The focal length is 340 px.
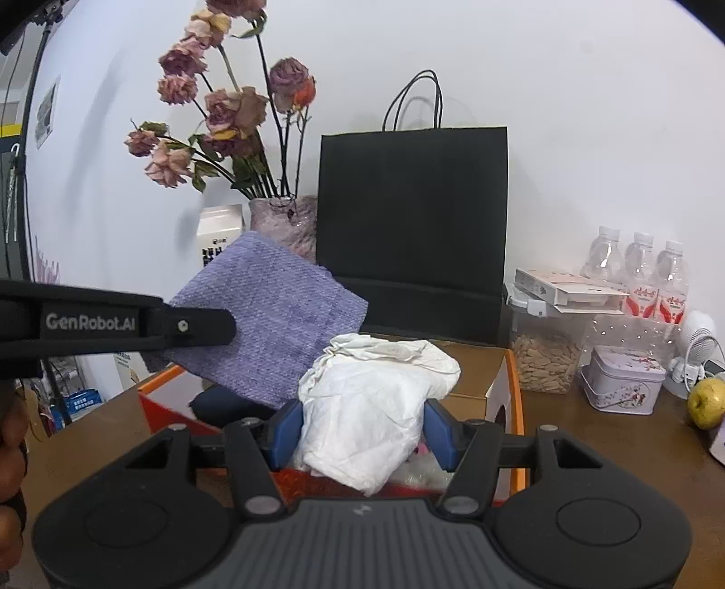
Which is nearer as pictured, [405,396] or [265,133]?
[405,396]

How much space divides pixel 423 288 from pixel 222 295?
0.954 feet

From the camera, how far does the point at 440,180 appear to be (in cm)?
36.6

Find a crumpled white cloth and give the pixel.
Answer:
[372,399]

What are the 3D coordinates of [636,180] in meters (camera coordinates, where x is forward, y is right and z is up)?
(0.342, 0.407, 0.219)

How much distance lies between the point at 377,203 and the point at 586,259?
0.32 metres

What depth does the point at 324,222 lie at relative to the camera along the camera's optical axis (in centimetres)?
44.6

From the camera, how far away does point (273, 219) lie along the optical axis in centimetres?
44.8

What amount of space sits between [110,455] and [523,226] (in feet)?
2.00

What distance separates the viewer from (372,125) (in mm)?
472

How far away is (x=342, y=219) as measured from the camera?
0.43 m

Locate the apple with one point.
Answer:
[707, 403]

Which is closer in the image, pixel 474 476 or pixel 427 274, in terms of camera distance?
pixel 474 476

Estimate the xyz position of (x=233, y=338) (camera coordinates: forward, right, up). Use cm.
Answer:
(17.0, -6.9, -0.6)

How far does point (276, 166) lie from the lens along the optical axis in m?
0.49

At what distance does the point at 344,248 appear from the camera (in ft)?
1.46

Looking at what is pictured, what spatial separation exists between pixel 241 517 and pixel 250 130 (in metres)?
0.44

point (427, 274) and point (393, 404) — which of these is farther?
point (427, 274)

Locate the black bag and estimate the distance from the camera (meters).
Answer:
(413, 218), 0.397 meters

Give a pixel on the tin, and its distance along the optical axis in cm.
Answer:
(623, 385), 32.4 cm

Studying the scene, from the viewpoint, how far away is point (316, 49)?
1.478 feet
